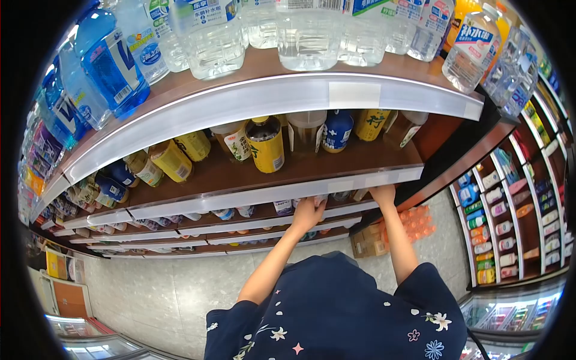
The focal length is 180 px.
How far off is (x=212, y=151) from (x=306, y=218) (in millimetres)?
296

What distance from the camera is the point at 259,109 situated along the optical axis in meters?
0.167

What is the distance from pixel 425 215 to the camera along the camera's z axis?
2.703ft

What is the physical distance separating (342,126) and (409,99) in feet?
0.592

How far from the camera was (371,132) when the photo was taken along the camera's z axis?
40.7 cm

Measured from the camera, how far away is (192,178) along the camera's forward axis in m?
0.431

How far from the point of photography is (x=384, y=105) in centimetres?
18.6

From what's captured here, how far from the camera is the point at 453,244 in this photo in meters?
1.484

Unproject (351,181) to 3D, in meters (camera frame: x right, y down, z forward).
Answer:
(0.128, -0.026, 0.436)

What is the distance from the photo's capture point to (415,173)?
1.458 ft

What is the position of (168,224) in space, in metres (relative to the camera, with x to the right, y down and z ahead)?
(-0.583, 0.147, 0.666)

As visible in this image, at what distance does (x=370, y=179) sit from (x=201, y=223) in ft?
2.249

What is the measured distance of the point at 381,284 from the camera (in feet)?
4.497

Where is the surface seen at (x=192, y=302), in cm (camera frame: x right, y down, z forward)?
(-98.7, 103.1, 127.3)

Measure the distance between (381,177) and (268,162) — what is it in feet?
0.927

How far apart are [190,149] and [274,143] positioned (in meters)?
0.215

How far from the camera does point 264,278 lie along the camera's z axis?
0.367m
